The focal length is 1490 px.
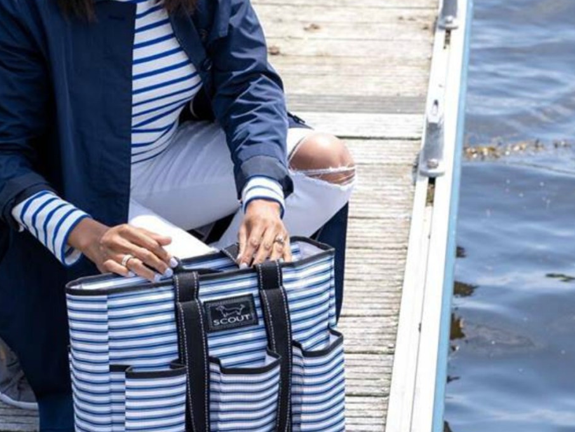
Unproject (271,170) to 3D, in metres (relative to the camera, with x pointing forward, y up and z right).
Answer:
(2.97, 0.09, -0.03)

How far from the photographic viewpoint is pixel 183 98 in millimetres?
3134

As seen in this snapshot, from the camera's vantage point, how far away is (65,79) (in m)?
2.95

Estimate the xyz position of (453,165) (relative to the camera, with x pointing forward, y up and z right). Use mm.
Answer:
(4671, 157, 519)

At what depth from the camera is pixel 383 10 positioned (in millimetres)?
6265

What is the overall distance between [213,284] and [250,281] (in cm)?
7

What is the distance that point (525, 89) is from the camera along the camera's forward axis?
7.41m

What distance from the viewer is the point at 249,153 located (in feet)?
9.91

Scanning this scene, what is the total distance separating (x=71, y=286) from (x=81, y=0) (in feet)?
2.02

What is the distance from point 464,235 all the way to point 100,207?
3223mm

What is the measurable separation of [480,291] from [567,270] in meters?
0.36

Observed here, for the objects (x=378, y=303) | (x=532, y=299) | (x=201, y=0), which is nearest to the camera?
(x=201, y=0)

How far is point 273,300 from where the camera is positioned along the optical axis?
2.68 meters

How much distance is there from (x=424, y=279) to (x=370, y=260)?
241 mm

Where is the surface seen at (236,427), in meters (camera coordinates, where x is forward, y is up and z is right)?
(2.68, -0.38, -0.09)

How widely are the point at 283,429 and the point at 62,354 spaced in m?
0.62

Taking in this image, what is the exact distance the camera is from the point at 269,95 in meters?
3.16

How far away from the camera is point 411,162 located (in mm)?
4823

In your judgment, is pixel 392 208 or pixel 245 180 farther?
pixel 392 208

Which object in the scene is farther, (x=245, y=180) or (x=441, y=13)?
(x=441, y=13)

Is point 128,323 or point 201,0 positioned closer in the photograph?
point 128,323

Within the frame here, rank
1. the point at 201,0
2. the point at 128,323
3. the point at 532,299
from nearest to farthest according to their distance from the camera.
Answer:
the point at 128,323 → the point at 201,0 → the point at 532,299

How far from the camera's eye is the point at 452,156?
185 inches
